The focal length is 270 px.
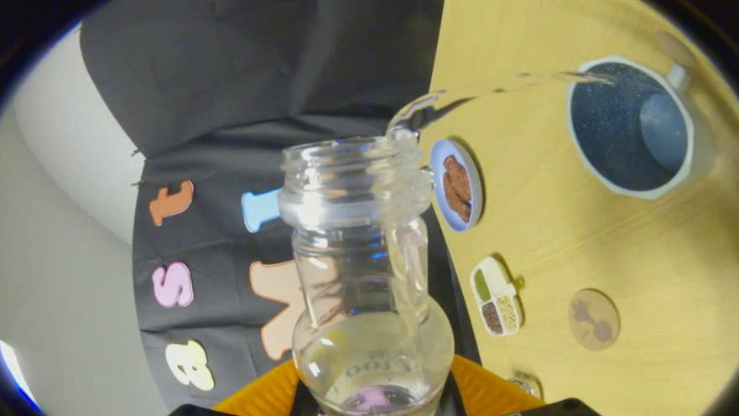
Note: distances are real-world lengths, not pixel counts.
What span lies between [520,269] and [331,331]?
373mm

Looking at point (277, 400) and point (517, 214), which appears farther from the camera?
point (517, 214)

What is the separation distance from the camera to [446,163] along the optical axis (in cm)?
52.6

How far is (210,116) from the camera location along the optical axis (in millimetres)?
905

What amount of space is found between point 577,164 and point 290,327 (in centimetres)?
80.8

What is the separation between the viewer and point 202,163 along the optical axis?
965 mm

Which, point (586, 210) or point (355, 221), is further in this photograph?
point (586, 210)

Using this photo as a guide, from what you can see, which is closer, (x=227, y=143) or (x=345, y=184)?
(x=345, y=184)

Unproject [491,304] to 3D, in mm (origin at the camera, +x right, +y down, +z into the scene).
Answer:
(218, 190, 425)

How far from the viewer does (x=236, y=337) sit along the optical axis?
706 millimetres

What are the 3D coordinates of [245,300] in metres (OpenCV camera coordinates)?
(-0.396, 0.318, 0.755)

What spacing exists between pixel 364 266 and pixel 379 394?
57mm

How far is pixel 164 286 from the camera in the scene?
2.588 feet

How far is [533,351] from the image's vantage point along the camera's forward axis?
32.3 cm

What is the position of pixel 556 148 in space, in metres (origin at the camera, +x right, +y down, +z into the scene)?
(0.211, -0.088, 0.258)

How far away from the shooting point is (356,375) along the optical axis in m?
0.079

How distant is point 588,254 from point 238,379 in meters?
0.975

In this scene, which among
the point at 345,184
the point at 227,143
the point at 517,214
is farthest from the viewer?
the point at 227,143

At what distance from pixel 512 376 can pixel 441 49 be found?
0.741 m

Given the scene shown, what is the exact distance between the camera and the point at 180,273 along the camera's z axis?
806 mm

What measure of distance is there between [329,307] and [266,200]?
34.73 inches

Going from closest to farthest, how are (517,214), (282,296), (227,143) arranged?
(517,214) → (282,296) → (227,143)

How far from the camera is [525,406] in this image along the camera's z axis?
0.063 meters
